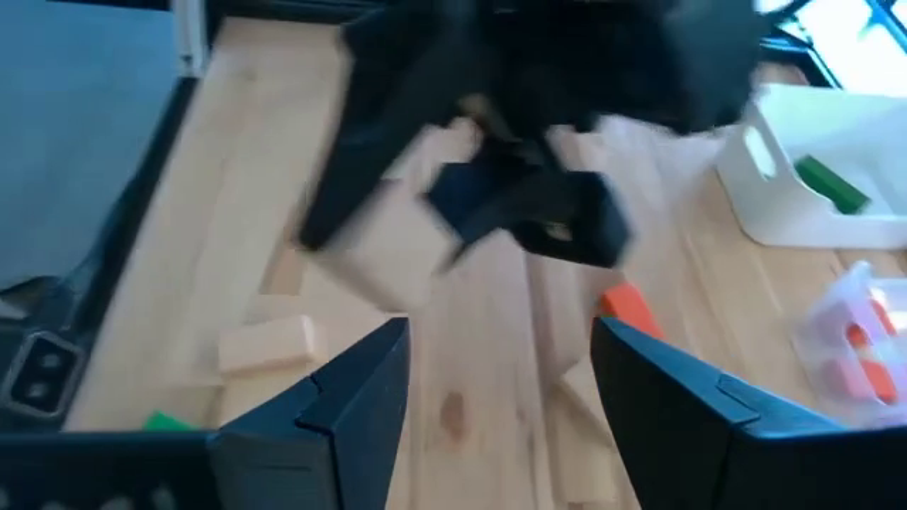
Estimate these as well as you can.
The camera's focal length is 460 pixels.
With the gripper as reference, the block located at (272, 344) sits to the left.
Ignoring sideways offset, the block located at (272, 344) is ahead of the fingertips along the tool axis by 183 mm.
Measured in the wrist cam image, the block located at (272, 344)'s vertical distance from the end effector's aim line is 115 mm down.
